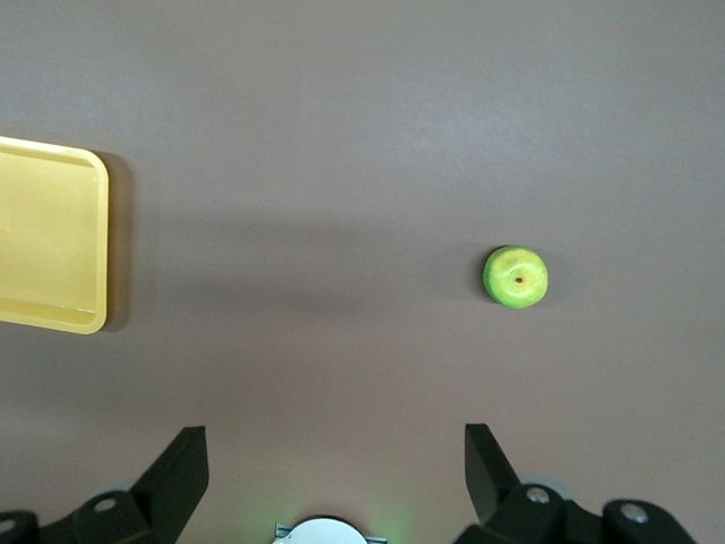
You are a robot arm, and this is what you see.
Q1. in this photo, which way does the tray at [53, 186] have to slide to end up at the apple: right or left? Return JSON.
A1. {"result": "right"}

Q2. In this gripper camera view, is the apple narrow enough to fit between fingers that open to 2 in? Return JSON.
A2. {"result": false}

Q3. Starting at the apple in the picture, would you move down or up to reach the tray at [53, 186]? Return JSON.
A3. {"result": "up"}

